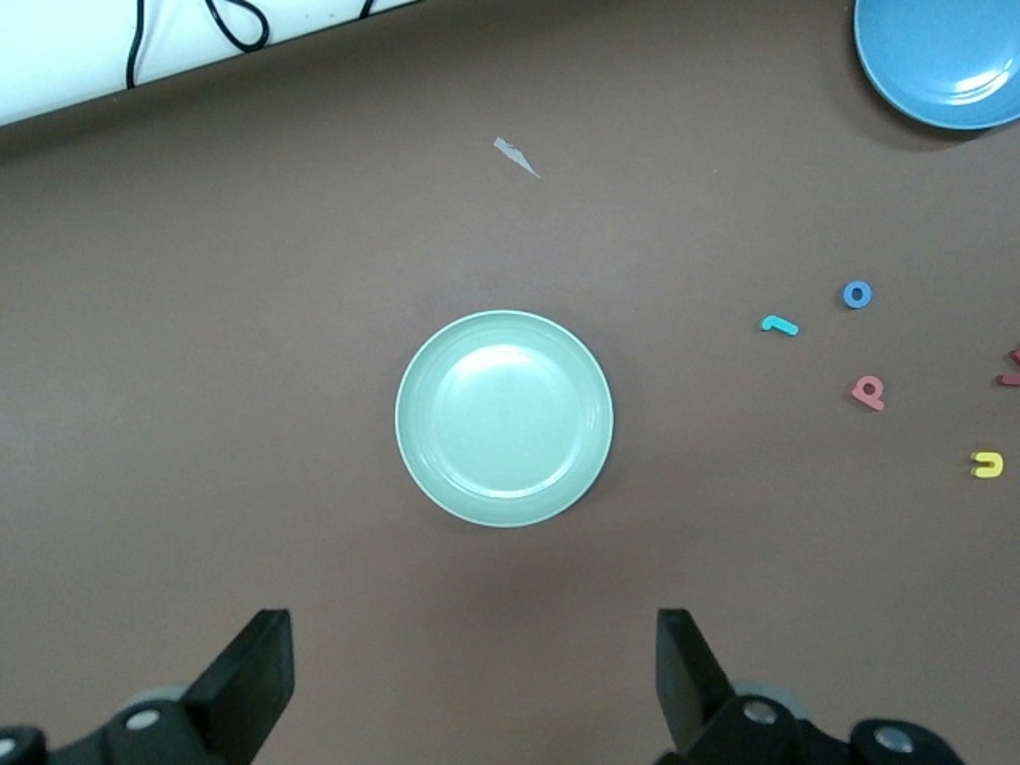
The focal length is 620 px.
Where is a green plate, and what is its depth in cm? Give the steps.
Pixel: (504, 405)
Edge pixels: (396, 419), (612, 419)
Apparent span = 612 - 396 = 216 px
Real span: about 19.7 cm
Depth = focal length * real span / apparent span = 620 * 19.7 / 216 = 56.5 cm
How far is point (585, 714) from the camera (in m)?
0.59
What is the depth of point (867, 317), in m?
0.57
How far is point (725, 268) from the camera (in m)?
0.57
